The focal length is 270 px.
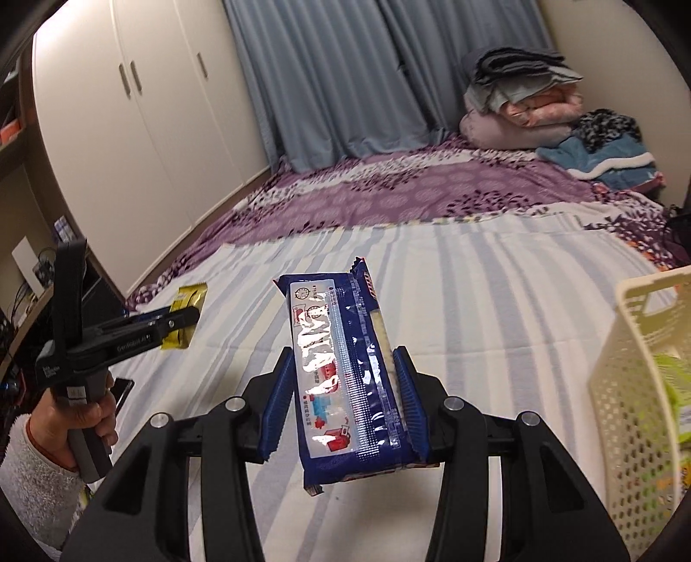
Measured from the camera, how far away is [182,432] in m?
0.063

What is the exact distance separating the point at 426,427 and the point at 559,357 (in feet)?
0.771

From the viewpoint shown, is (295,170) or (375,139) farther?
(295,170)

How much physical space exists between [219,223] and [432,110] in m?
1.217

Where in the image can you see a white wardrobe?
[130,121]

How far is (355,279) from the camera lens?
0.134 meters

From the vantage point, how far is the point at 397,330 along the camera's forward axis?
12.08 inches

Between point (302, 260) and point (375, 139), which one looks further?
point (375, 139)

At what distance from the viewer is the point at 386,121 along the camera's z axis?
1.239 m

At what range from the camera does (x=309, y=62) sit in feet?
3.552

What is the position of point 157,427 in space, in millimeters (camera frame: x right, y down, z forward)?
(-56, 43, 57)

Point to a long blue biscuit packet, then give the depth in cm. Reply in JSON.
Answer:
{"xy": [346, 376], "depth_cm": 10.2}

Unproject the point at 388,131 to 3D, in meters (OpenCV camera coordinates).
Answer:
(0.240, -0.845, 1.277)

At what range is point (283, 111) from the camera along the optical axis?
4.201 feet

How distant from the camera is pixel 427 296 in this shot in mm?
340

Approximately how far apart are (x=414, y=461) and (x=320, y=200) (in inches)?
39.93

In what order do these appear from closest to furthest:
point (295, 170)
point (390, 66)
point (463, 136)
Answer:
point (390, 66) → point (463, 136) → point (295, 170)

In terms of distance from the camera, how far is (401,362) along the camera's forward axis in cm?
9.9

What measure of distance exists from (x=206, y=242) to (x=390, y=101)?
115.6cm
